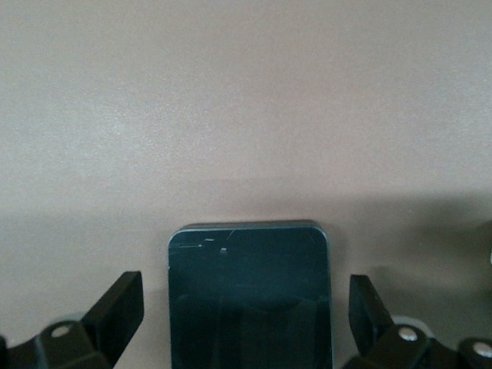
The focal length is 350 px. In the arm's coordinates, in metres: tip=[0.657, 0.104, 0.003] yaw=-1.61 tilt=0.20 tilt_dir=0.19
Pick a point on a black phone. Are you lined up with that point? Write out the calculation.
Black phone: at (249, 299)
Where the gripper would land: (249, 283)
Gap right in the image ≈ 0.000 m
Gap up in the image ≈ -0.007 m
Image right, in the arm's axes = (cos(yaw), sin(yaw)) = (cos(-1.61), sin(-1.61)) = (-0.039, -0.999)
Image up, in the arm's axes = (-sin(yaw), cos(yaw)) = (0.999, -0.039)
Move = gap right · image right + gap up · image up = 0.000 · (-0.039, -0.999) + (-0.007) · (0.999, -0.039) = (-0.007, 0.000) m
New position = tip + move = (0.657, 0.104) + (-0.007, 0.000) = (0.650, 0.104) m
Length of the move = √((-0.007)² + 0.000²) = 0.007 m
Lined up (within 0.02 m)? 0.007 < 0.02, so yes
